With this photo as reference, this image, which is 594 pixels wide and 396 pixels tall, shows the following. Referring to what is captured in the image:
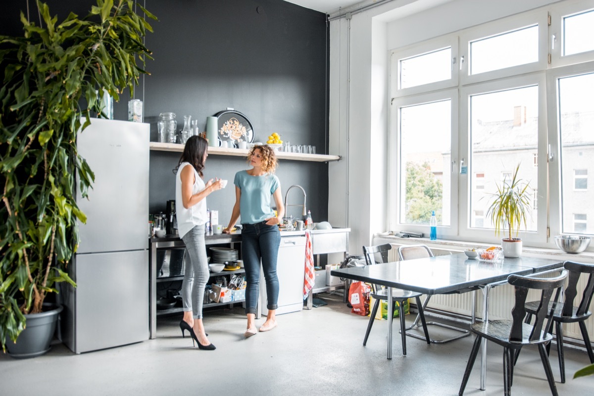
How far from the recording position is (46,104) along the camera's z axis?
131 inches

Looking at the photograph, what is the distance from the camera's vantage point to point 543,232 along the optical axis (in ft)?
13.9

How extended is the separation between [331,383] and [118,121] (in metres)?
2.50

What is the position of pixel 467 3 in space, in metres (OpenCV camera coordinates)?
(1.75, -2.00, 4.81)

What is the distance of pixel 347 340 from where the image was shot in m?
3.89

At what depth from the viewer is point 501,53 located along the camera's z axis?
15.1 feet

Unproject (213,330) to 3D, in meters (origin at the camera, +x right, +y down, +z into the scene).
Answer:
(-0.74, 1.17, 4.15)

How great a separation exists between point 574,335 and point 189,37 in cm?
444

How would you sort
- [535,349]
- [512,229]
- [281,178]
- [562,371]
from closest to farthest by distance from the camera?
1. [562,371]
2. [535,349]
3. [512,229]
4. [281,178]

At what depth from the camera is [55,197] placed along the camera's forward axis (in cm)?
324

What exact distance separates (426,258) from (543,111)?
1763mm

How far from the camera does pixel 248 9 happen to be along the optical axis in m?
5.23

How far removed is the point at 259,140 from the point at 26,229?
2.71 metres

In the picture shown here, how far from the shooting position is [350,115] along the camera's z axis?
18.8ft

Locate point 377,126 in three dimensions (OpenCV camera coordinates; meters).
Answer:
(0.95, -0.84, 5.52)

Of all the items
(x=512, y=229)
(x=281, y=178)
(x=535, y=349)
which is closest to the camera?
(x=535, y=349)

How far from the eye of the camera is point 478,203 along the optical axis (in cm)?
475

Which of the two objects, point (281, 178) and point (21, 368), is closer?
point (21, 368)

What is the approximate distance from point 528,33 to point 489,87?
580 millimetres

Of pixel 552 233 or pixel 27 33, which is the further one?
pixel 552 233

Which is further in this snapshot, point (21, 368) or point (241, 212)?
point (241, 212)

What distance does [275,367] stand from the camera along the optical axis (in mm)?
3266

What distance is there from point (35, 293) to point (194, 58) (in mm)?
2681
